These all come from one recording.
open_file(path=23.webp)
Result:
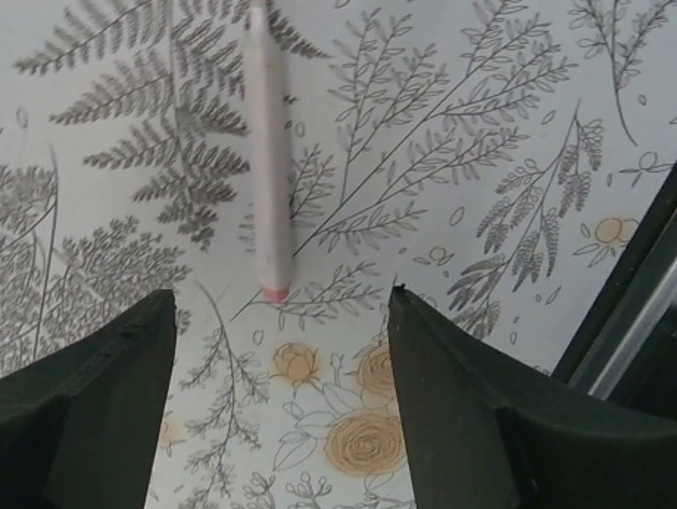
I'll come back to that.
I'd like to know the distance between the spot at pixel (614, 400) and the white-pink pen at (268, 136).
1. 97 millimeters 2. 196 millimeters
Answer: 2
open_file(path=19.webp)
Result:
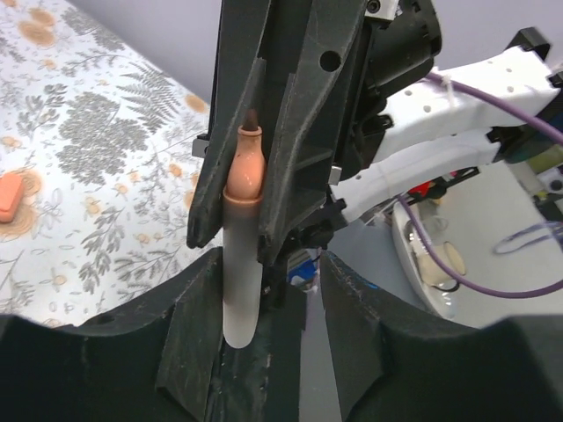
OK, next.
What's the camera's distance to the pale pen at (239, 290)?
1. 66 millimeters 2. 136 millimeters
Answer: 2
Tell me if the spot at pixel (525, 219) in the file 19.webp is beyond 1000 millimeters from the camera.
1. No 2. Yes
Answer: 2
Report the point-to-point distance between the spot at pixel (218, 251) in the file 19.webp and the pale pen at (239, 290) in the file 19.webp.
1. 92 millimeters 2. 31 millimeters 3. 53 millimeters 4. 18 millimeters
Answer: 4
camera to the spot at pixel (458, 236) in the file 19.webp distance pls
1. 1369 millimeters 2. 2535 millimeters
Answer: 2
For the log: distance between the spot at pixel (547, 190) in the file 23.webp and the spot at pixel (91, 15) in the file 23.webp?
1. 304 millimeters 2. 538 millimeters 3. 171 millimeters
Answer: 3
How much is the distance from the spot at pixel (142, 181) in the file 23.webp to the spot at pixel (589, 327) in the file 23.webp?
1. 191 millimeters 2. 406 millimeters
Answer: 1
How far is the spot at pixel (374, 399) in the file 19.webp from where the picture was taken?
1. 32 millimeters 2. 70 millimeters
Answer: 2
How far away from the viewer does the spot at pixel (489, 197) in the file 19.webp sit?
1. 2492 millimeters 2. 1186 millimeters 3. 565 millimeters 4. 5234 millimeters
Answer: 1
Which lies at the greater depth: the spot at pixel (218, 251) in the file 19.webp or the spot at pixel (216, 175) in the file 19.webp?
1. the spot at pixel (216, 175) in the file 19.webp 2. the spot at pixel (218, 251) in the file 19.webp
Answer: 2
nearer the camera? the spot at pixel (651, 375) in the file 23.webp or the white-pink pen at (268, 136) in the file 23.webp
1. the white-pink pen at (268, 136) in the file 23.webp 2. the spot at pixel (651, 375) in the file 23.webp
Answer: 1
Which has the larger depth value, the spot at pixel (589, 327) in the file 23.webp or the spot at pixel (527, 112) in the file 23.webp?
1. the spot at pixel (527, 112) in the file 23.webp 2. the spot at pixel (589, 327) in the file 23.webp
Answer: 2
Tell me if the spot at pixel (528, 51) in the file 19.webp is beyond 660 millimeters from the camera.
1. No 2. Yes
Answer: 1
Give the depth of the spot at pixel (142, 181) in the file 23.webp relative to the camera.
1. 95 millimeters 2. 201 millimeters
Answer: 2
